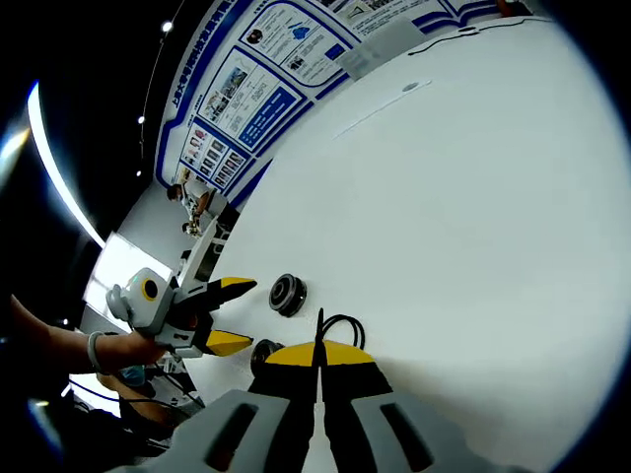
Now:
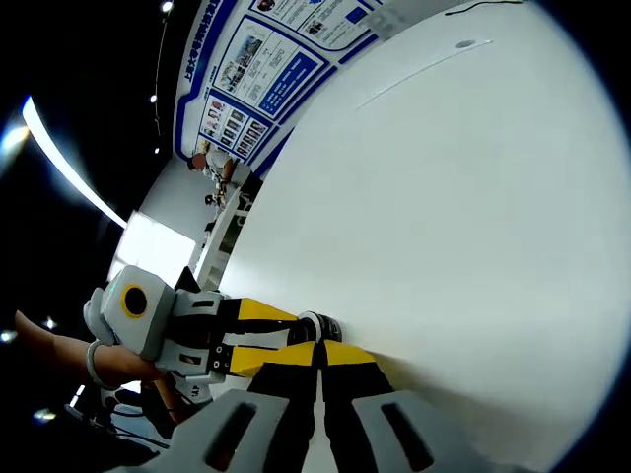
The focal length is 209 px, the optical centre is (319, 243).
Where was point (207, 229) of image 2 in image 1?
[183, 256]
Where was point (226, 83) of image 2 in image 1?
[209, 112]
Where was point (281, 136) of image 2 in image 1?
[258, 167]
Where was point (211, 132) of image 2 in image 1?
[191, 160]
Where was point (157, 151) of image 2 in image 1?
[139, 174]
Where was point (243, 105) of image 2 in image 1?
[223, 136]
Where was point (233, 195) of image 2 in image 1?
[210, 224]
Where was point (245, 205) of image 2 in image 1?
[222, 234]
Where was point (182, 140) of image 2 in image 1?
[163, 166]
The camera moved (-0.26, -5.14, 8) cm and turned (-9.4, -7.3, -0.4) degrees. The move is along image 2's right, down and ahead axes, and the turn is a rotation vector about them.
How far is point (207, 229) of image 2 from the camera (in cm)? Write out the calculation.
Match in image 1: (183, 256)
Lens distortion: too large to triangulate
Depth by eye: about 302.3 cm
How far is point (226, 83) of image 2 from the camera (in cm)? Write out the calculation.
Match in image 1: (209, 112)
Lens distortion: too large to triangulate
Depth by eye: about 183.3 cm
